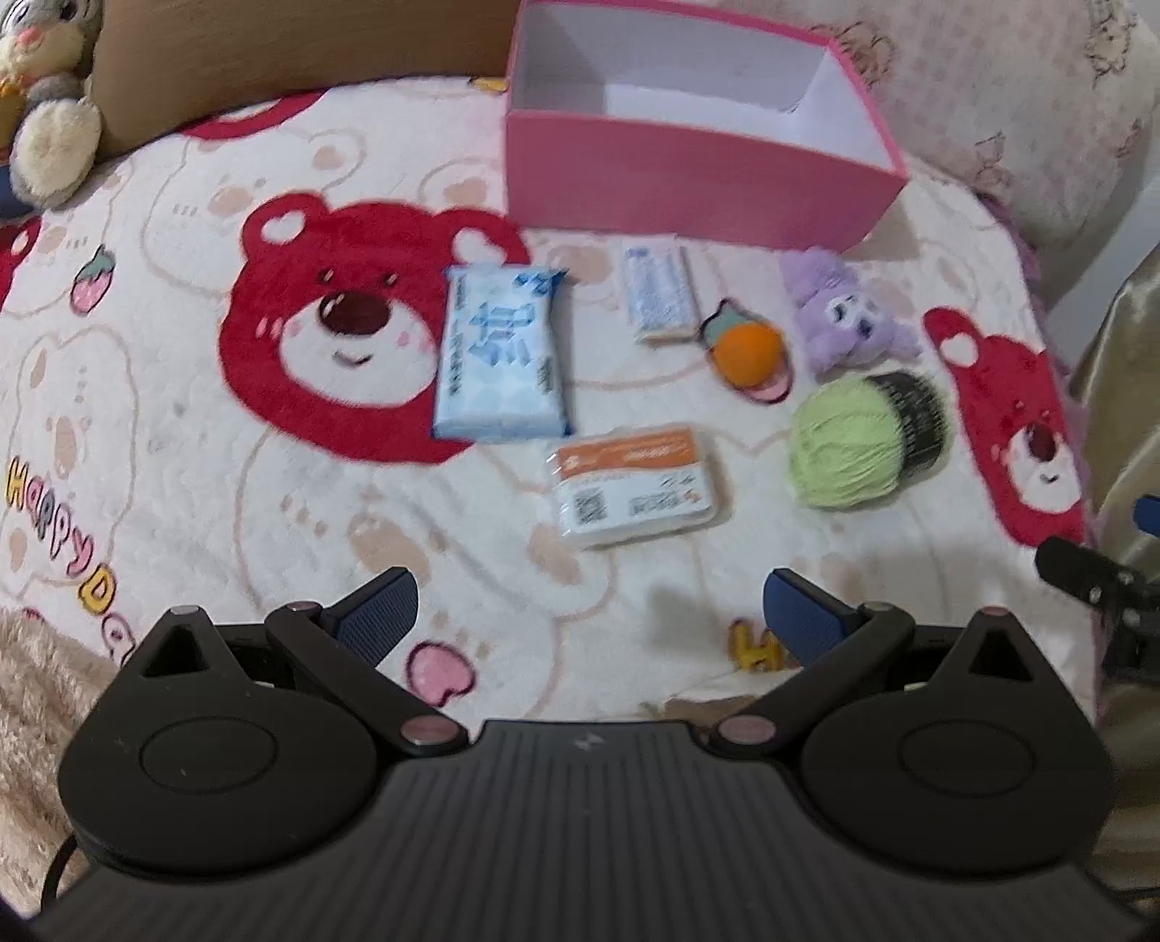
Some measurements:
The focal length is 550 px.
Which side of centre, right or left, is the only one the purple plush is present in? right
Keeping the purple plush visible while masking the small white packet @ 660,294, from which side of the image should a card slide in: left or right? left
To crop the small white packet @ 660,294 out of this picture while leaving the green yarn ball in, which edge, left or right, should the crop come from? left
Would the blue tissue pack have to move rightward in the image to sit directly above or below the green yarn ball? yes
If the blue tissue pack slid steadily rightward across the picture while the orange sponge stayed put, would their side-to-side gap shrink at first? yes
